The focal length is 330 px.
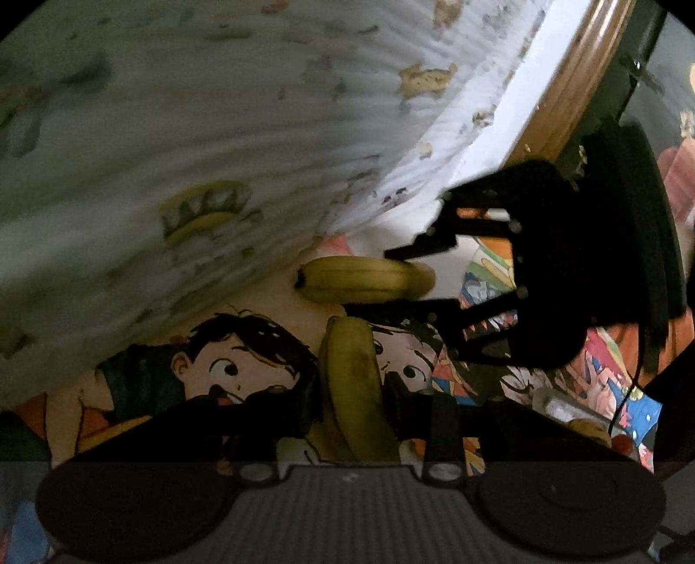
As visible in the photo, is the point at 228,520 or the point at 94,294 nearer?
the point at 228,520

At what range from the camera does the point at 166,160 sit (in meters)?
0.069

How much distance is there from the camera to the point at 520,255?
6.67 inches

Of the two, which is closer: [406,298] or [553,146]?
[406,298]

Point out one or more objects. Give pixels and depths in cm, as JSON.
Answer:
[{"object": "white ribbed blanket", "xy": [195, 130], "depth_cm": 7.1}, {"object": "cloth", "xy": [243, 368], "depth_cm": 15.9}, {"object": "metal tray", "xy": [564, 403], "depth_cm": 24.3}]

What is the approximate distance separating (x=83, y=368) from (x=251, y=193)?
101mm

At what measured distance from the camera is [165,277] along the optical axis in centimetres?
9.7

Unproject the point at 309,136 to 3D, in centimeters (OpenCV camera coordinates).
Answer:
(-1.6, -6.3, 11.1)

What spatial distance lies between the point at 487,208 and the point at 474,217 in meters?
0.011

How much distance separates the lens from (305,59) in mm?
80

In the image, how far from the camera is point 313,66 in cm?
8.5

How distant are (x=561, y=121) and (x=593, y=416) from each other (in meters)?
0.476

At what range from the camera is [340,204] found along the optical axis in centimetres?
18.2

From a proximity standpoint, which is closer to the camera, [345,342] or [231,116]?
[231,116]

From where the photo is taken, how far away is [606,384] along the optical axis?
11.94 inches

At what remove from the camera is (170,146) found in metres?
0.068

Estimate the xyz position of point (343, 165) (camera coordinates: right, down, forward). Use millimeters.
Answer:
(-3, -66, 149)

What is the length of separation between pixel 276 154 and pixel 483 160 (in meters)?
0.533
